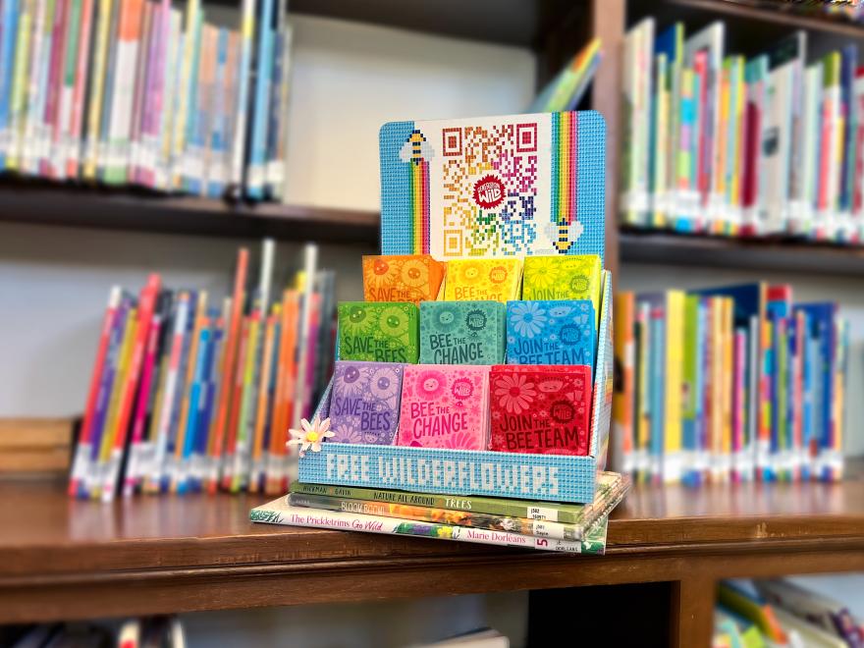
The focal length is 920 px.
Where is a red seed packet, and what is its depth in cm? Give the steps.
Position in the image: (540, 408)
Edges: (491, 406), (590, 411)
Size in the image = √((590 - 491)² + (411 - 406)²) = 99 px
Actual size ≈ 7.7 cm
Depth = focal length × actual size / size in the image = 920 × 7.7 / 99 = 71.6 cm
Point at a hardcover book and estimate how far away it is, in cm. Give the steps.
Position in the image: (484, 505)
Edges: (293, 493), (620, 496)
Size in the image = √((620 - 293)² + (496 - 493)²) = 327 px
Actual size ≈ 25.3 cm
Depth = focal length × actual size / size in the image = 920 × 25.3 / 327 = 71.2 cm
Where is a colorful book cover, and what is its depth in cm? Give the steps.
Position in the image: (417, 529)
Edges: (249, 512), (603, 547)
Size in the image = √((603 - 249)² + (547 - 512)²) = 356 px
Actual size ≈ 27.9 cm
Depth = focal length × actual size / size in the image = 920 × 27.9 / 356 = 72.1 cm
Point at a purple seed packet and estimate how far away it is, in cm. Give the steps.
Position in the image: (365, 402)
Edges: (359, 443), (371, 362)
Size in the image = √((371 - 359)² + (443 - 362)²) = 82 px
Actual size ≈ 6.6 cm
Depth = focal length × actual size / size in the image = 920 × 6.6 / 82 = 74.0 cm
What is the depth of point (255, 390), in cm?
98.4
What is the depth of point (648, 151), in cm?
106.5
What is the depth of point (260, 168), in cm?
98.1
